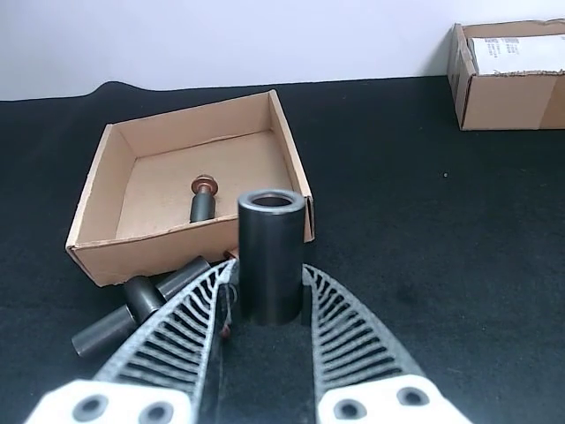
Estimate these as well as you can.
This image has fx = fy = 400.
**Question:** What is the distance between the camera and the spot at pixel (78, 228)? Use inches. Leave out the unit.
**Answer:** 10.1

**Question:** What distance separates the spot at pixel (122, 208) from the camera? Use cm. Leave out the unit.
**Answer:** 32.4

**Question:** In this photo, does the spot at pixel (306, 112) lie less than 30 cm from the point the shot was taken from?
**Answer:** no

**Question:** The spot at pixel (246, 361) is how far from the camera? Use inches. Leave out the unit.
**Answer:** 9.0

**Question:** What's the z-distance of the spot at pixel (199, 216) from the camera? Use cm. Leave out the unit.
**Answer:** 28.7

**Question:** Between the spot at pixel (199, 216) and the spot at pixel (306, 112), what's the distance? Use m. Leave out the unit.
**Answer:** 0.184

